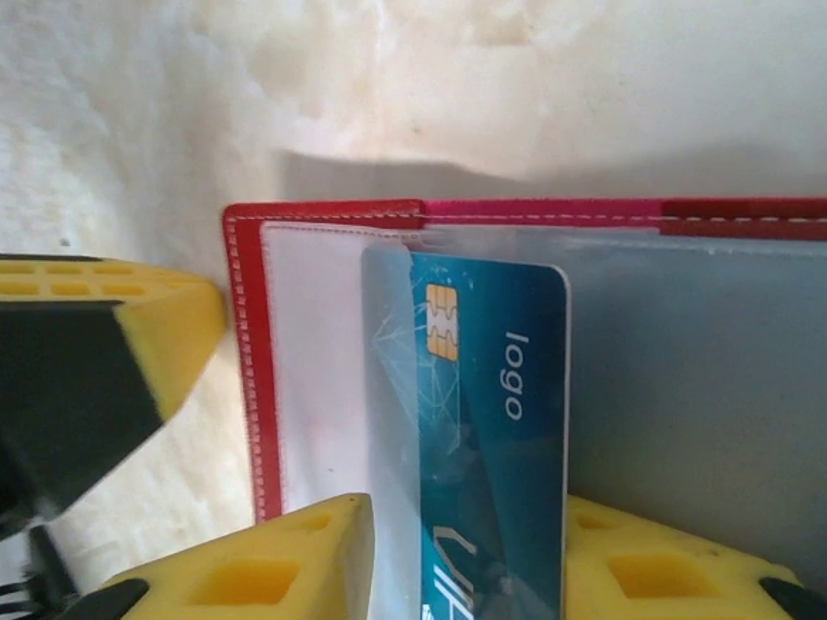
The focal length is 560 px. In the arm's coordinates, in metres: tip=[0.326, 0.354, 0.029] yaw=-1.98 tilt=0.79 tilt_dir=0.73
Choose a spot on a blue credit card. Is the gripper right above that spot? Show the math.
Blue credit card: at (493, 320)
Spot straight below the gripper: (454, 520)
Offset right in the picture: about 0.014 m
Offset up in the picture: about 0.036 m
Picture right, in the arm's axes = (cos(yaw), sin(yaw)) = (cos(-1.98), sin(-1.98)) = (-0.398, -0.917)
Picture up, in the arm's axes = (-sin(yaw), cos(yaw)) = (0.917, -0.398)
Move = offset right * picture right + offset up * picture up = 0.014 * (-0.398, -0.917) + 0.036 * (0.917, -0.398) = (0.027, -0.027) m
Goal = tip + move = (0.326, 0.354) + (0.027, -0.027) = (0.353, 0.327) m
Length of the move = sqrt(0.027^2 + (-0.027)^2) = 0.038 m
Lined up (within 0.02 m)? 0.038 >= 0.02, so no
